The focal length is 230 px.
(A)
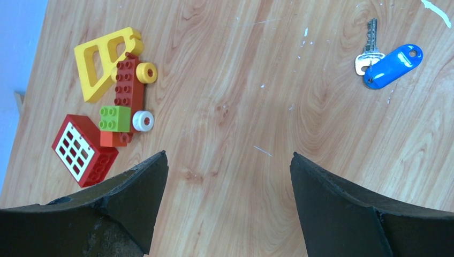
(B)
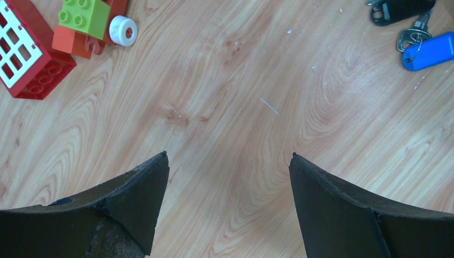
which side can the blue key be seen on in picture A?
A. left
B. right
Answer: B.
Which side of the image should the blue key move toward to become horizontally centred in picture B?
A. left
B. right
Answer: A.
